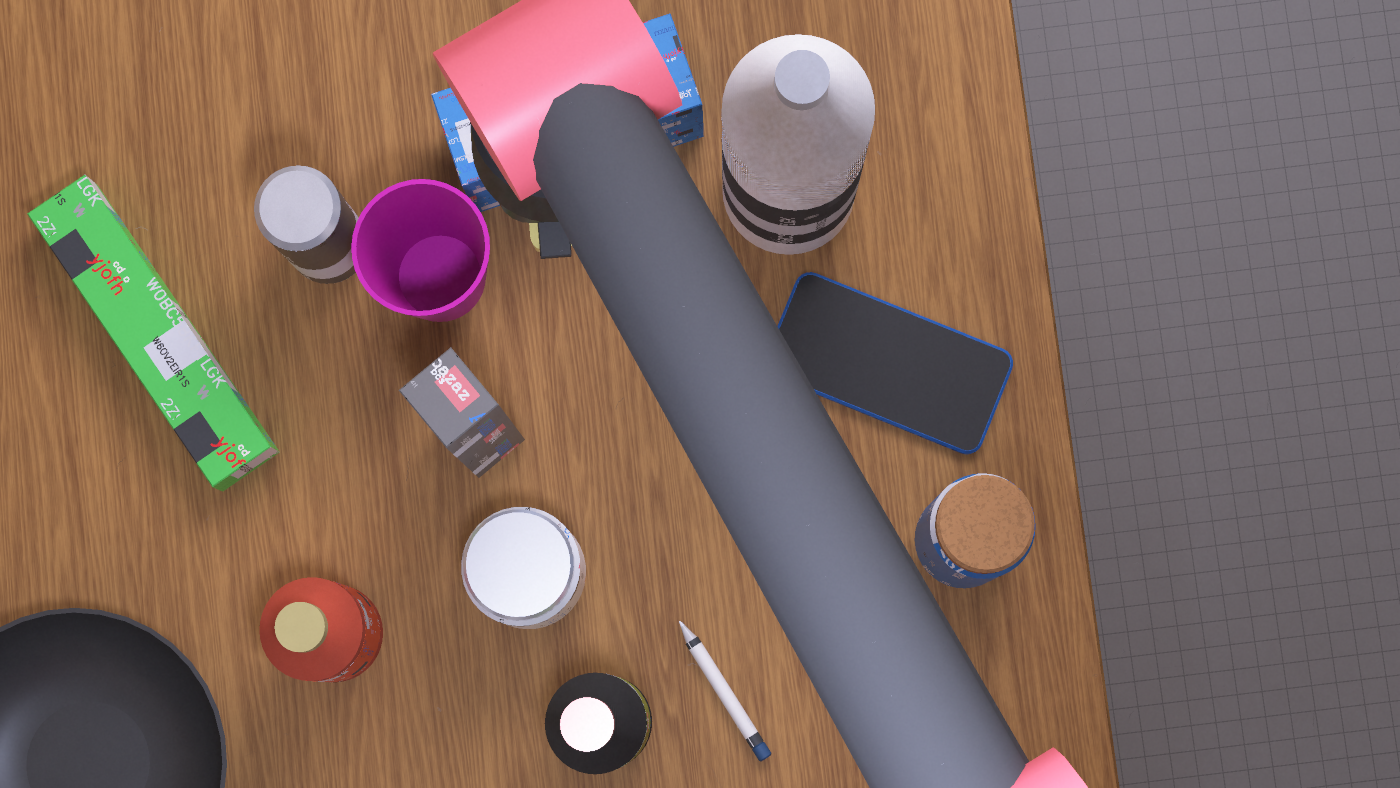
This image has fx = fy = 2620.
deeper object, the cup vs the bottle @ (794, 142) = the cup
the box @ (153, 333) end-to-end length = 0.2 m
